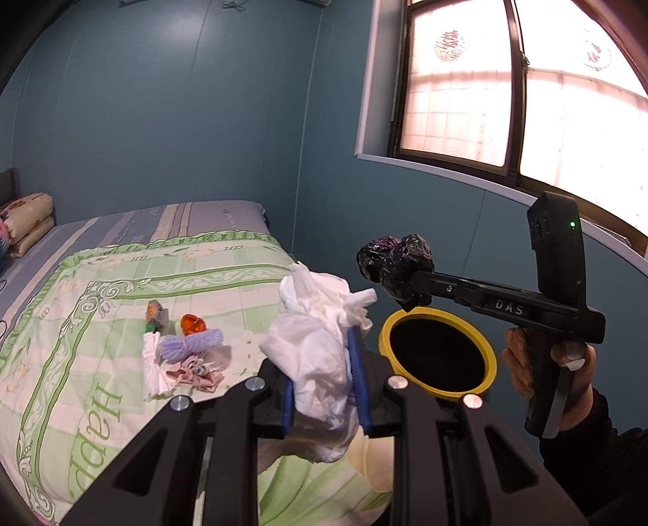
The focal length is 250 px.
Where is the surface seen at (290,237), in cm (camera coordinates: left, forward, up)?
(27.4, 199.3, 30.2)

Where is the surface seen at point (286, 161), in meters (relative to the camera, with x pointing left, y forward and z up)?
(0.280, 1.678, 0.831)

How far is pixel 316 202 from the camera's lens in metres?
1.507

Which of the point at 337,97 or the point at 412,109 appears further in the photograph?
the point at 337,97

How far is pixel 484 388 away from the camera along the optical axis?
0.367 metres

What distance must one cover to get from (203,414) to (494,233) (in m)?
0.636

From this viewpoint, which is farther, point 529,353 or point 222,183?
point 222,183

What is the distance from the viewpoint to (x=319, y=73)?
1.273 meters

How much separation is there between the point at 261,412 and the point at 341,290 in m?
0.082

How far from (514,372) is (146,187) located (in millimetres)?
2000

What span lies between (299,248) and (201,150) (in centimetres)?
103.8

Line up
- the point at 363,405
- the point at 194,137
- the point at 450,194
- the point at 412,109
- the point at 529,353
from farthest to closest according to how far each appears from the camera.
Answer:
the point at 194,137, the point at 412,109, the point at 450,194, the point at 529,353, the point at 363,405

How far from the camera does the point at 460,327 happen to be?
536mm

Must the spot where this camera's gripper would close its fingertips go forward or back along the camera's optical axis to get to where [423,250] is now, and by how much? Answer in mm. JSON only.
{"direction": "forward", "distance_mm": 84}

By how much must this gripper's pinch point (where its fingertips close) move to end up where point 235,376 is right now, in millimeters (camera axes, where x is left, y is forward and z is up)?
(153, 252, -139)

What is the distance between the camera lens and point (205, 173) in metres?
1.498

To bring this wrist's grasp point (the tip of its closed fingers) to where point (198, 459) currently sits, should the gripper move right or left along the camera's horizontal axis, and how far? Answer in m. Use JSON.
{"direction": "left", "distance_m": 0.038}

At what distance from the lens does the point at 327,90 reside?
1216 mm

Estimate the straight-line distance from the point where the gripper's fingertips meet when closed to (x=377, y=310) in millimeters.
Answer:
902

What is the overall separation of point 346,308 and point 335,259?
3.979ft

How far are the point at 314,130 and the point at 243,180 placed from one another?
0.615 metres

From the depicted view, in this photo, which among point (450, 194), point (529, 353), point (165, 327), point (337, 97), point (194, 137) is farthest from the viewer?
point (194, 137)

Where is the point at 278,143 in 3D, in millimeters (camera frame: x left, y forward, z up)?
(327, 1591, 945)

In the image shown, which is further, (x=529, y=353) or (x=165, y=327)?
(x=165, y=327)

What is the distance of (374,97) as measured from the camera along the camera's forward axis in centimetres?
90.5

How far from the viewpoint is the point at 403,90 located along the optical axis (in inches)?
34.35

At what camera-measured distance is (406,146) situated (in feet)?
3.203
